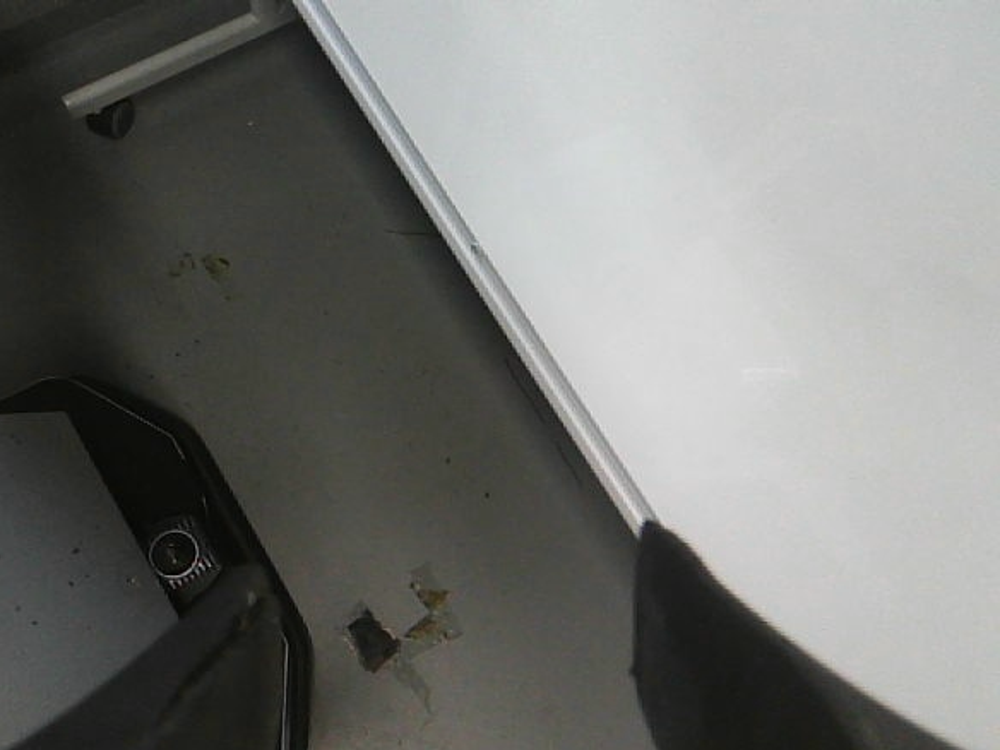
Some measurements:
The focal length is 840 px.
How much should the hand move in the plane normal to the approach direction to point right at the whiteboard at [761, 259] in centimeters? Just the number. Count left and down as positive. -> (-12, 0)
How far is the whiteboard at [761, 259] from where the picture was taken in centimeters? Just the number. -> 33
